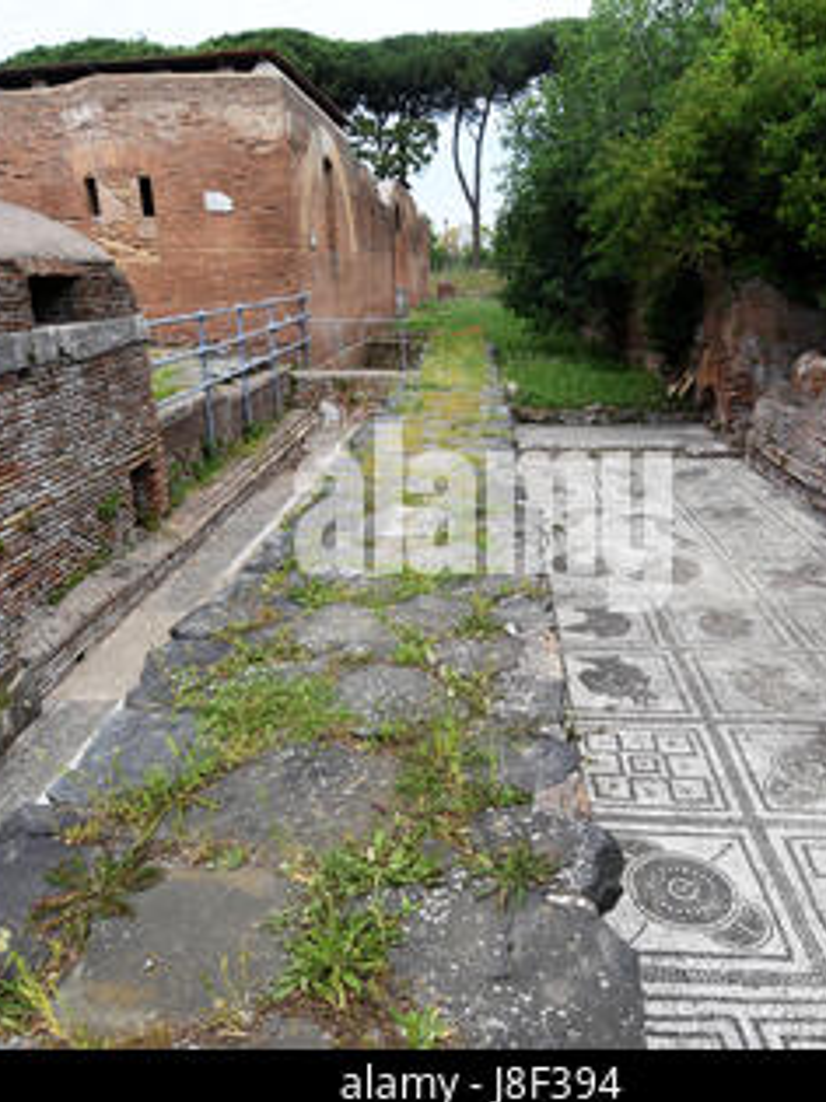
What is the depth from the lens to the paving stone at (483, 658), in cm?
346.3
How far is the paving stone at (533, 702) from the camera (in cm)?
308.2
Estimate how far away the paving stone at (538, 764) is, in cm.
270.1
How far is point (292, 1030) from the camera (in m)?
1.729
